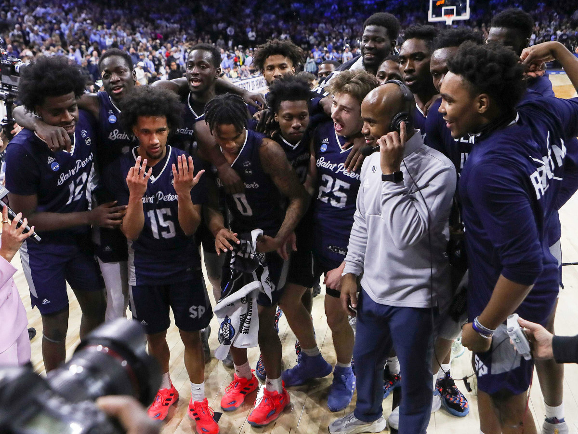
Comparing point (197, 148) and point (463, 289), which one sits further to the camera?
point (197, 148)

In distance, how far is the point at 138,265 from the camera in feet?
9.17

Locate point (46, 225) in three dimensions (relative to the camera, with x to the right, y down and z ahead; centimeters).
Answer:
(-136, 5, 277)

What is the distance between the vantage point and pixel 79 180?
9.59ft

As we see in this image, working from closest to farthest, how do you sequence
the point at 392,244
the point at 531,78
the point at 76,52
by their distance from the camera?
1. the point at 392,244
2. the point at 531,78
3. the point at 76,52

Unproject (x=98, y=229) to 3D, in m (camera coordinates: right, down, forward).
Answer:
(-1.15, 0.07, 3.00)

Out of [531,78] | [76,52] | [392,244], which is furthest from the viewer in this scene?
[76,52]

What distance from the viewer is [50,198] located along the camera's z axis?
2840 mm

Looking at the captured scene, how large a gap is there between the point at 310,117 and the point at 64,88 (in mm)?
1406

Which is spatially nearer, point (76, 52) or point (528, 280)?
point (528, 280)

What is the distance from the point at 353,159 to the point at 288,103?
1.77ft

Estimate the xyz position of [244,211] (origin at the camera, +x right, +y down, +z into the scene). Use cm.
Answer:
(-26, -3, 294)

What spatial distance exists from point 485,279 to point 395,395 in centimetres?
143

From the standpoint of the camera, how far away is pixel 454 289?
2324mm

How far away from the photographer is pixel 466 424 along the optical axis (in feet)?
9.18

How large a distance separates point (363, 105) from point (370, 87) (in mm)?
552

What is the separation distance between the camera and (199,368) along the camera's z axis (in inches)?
113

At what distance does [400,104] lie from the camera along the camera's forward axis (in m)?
2.13

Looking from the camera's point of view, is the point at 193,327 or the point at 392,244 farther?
the point at 193,327

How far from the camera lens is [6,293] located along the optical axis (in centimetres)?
216

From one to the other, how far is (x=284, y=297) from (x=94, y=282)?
1174mm

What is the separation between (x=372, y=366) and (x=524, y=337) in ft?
2.66

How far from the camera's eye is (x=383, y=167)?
205 centimetres
